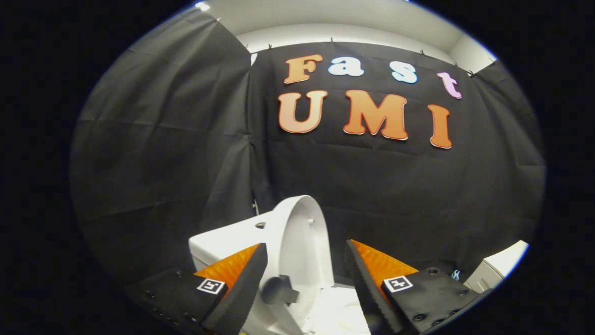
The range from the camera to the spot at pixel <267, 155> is 1198 millimeters.
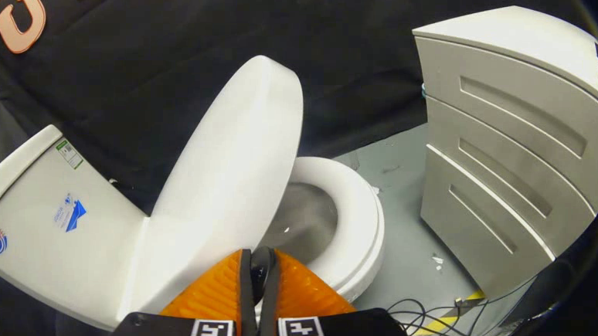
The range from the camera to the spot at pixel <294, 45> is 848 millimeters.
